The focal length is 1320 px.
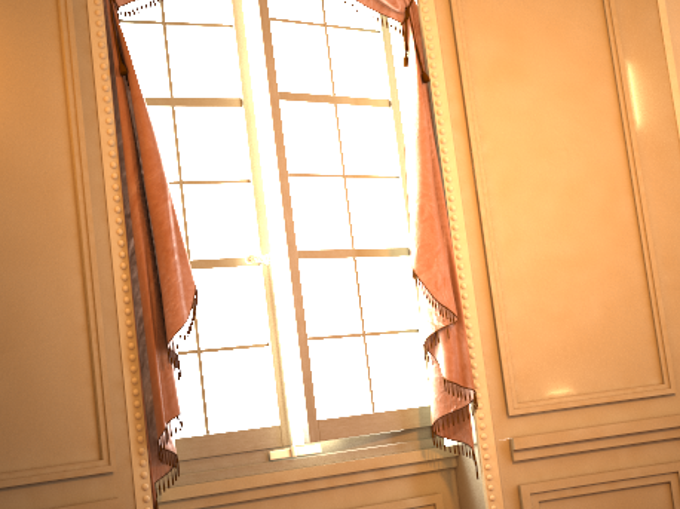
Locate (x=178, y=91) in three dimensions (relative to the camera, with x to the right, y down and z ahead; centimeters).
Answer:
(-61, -62, 502)

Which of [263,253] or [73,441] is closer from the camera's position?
[73,441]

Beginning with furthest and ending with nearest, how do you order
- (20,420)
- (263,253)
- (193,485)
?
1. (263,253)
2. (193,485)
3. (20,420)

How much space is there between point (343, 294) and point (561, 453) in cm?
105

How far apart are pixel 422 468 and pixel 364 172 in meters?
1.19

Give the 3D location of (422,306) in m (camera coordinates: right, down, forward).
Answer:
(0.32, 0.20, 5.07)

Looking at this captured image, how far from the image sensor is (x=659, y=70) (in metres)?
5.35

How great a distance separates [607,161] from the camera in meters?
5.30

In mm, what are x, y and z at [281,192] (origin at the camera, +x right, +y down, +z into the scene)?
(-219, -236, 4990)

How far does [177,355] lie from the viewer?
4516 millimetres

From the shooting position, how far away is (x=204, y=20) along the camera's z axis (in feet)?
16.8

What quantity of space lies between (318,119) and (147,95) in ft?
2.21

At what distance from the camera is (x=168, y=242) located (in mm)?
4463

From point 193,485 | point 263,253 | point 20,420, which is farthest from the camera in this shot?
point 263,253

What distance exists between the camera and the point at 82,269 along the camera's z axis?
4419 millimetres

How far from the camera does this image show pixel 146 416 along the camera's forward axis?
4477mm

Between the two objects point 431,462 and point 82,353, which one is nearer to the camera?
point 82,353

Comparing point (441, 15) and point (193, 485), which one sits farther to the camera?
point (441, 15)

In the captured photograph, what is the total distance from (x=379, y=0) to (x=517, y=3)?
1.92 feet

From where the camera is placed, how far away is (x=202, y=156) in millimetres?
5015

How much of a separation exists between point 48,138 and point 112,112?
0.89ft

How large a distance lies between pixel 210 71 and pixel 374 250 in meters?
0.94

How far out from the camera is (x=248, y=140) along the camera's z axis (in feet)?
16.7
